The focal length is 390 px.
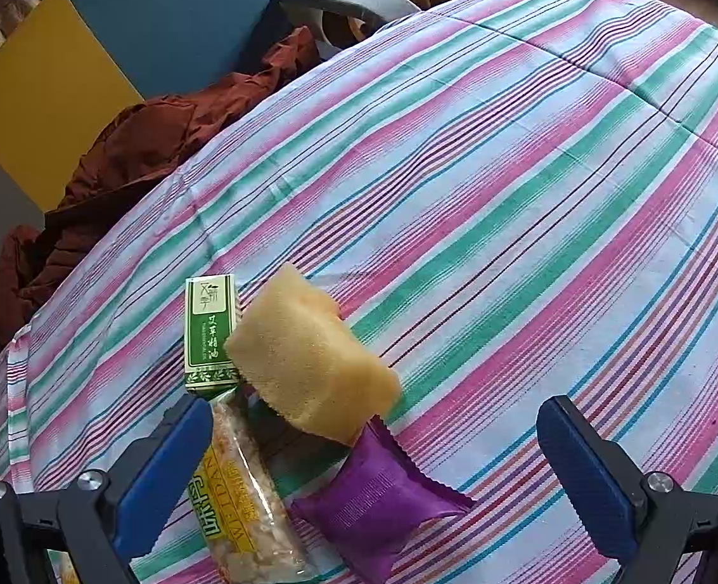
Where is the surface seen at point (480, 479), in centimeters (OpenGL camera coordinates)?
(5.2, -8.3, -15.1)

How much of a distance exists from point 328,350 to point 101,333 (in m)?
0.264

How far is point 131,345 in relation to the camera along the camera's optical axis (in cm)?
27.2

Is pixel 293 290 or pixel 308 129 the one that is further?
pixel 308 129

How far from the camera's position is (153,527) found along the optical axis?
0.069 m

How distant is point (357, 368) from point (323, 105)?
0.269 metres

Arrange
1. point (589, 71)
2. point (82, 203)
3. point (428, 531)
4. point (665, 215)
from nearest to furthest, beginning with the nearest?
point (428, 531)
point (665, 215)
point (589, 71)
point (82, 203)

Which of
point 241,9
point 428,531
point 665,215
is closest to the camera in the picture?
point 428,531

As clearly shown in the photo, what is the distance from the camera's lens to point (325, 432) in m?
0.151

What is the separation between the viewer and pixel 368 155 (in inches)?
10.66

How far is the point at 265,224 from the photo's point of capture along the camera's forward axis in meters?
0.277

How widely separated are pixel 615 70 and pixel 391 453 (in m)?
0.325

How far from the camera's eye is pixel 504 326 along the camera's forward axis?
18.1 cm

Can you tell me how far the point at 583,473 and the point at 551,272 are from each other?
0.129 meters

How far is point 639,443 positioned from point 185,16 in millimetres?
967

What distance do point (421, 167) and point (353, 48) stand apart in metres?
0.230

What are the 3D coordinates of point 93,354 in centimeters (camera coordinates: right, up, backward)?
(-23.7, -5.7, -28.6)

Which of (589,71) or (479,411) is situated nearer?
(479,411)

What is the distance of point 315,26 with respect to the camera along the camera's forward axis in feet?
3.284

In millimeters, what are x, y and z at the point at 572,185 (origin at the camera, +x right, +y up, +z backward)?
(127, 63, -202)

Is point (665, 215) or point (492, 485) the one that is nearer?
point (492, 485)

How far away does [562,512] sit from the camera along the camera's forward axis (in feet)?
0.426

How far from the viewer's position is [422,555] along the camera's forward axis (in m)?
0.143
